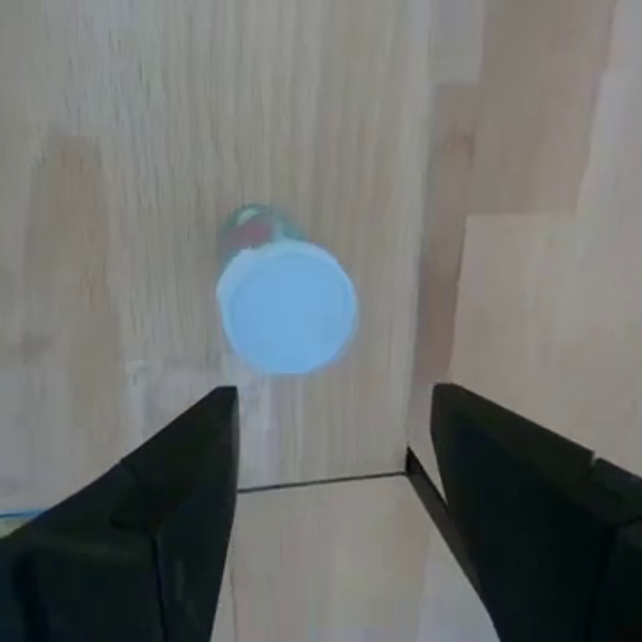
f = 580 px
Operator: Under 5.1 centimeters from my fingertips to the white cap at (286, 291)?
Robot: Yes
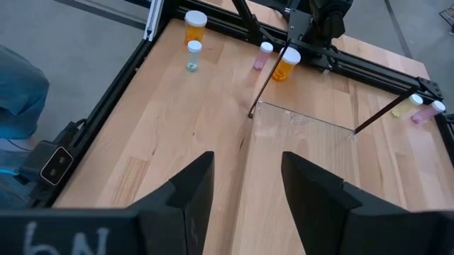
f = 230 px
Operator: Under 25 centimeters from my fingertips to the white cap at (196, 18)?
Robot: No
